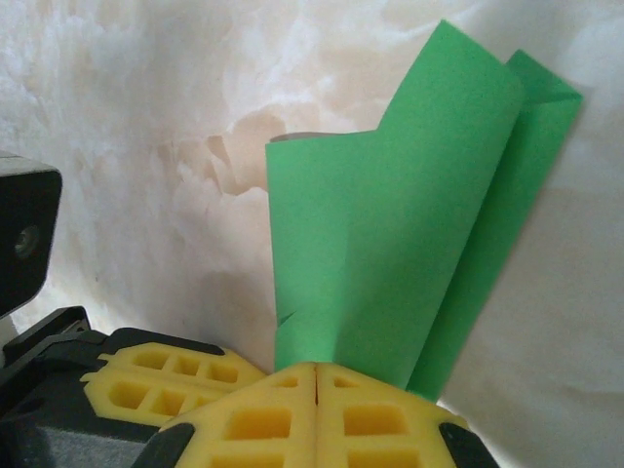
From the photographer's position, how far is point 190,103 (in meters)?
0.142

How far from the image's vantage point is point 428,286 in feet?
0.269

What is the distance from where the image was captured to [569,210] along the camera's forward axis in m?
0.071

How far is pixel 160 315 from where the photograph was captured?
18.2 cm

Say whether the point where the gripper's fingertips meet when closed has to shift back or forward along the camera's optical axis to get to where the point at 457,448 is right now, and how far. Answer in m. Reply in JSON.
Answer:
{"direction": "back", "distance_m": 0.036}

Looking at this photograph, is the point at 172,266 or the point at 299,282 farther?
the point at 172,266

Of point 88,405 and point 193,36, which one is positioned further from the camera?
point 193,36

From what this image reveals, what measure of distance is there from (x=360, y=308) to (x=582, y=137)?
0.055m

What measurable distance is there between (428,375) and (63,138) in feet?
0.802

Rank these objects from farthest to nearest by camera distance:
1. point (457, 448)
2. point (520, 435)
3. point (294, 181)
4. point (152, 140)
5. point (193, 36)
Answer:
point (152, 140)
point (193, 36)
point (294, 181)
point (520, 435)
point (457, 448)

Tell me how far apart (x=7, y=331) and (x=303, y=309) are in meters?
0.106

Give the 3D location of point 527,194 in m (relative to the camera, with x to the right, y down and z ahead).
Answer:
(0.042, -0.008, 0.074)

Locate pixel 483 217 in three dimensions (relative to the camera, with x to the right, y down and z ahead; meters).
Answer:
(0.036, -0.004, 0.080)

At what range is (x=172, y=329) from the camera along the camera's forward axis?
0.176 metres

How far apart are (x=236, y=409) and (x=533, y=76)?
0.083 m

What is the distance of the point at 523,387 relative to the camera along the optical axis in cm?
8.1

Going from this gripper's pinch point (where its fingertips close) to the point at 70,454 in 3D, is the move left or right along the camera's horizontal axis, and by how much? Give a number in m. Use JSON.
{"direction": "left", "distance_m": 0.060}

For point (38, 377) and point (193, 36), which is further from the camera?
point (193, 36)

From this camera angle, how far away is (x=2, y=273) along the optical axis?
0.106m

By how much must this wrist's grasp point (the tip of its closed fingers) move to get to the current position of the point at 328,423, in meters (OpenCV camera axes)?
(0.002, -0.004, -0.029)

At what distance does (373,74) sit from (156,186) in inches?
4.44

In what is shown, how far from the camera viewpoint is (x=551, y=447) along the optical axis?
79 mm

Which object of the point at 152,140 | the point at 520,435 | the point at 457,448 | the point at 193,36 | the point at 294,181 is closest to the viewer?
the point at 457,448

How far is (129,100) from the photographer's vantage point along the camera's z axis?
17.2 cm

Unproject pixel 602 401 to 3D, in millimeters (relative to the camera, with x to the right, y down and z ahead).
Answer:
(55, 31, 72)

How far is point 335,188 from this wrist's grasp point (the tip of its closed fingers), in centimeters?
5.0

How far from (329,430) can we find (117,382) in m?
0.078
